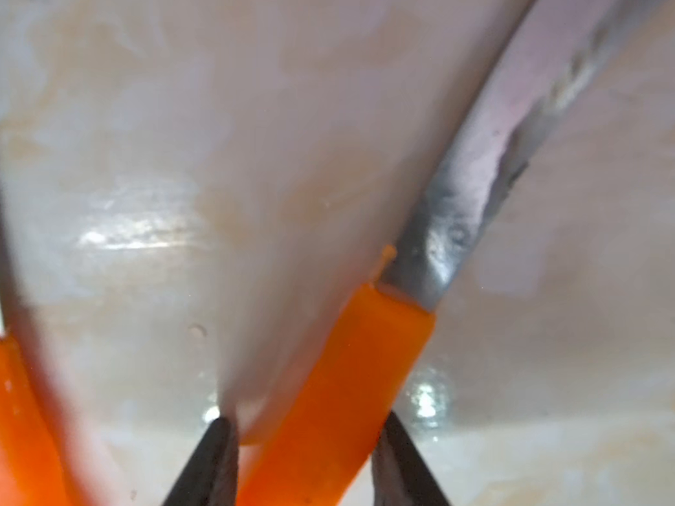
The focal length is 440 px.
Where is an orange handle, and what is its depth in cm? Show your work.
Location: (312, 459)
Edge pixels: (280, 427), (360, 468)
Size in the image = sqrt((360 - 280)**2 + (468 - 427)**2) = 90 px
Real size ~ 1.7 cm
Depth = focal length * real size / size in the image = 440 * 1.7 / 90 = 8.3 cm
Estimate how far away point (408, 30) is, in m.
0.06
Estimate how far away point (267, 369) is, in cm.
8.8
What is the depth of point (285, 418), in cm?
8.4
